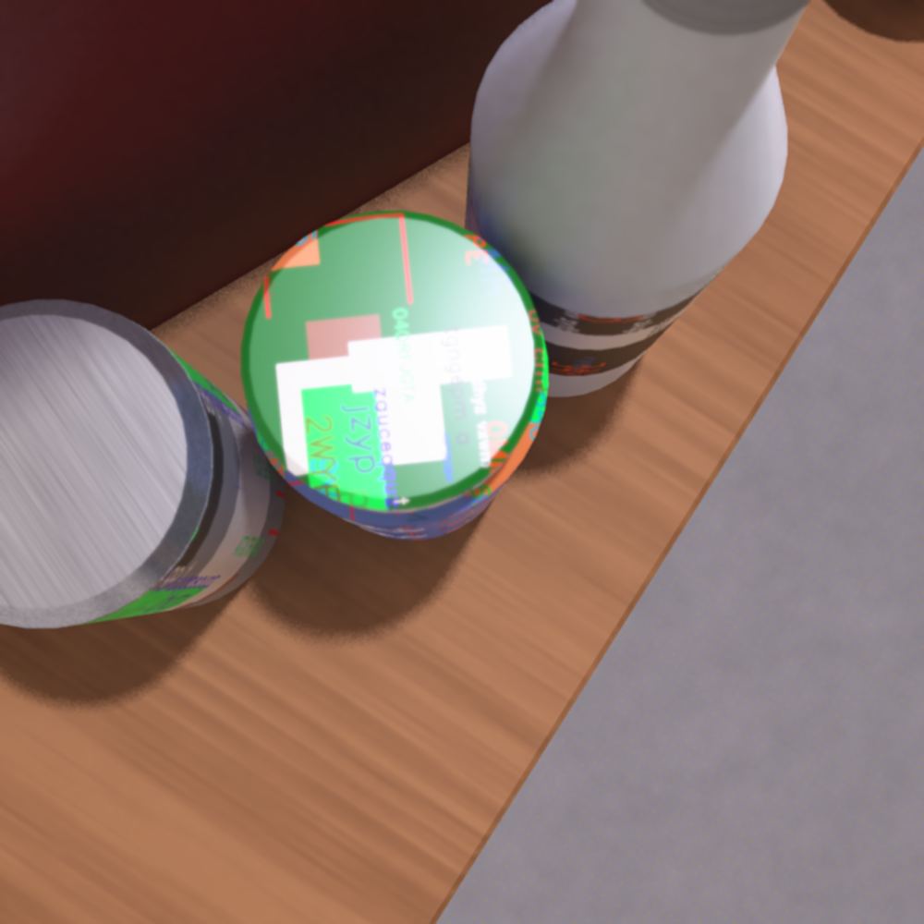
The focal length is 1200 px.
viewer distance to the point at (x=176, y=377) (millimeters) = 240
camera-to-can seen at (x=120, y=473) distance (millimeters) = 236
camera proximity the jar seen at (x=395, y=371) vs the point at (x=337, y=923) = jar seen at (x=395, y=371)
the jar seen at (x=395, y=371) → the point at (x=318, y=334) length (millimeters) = 15
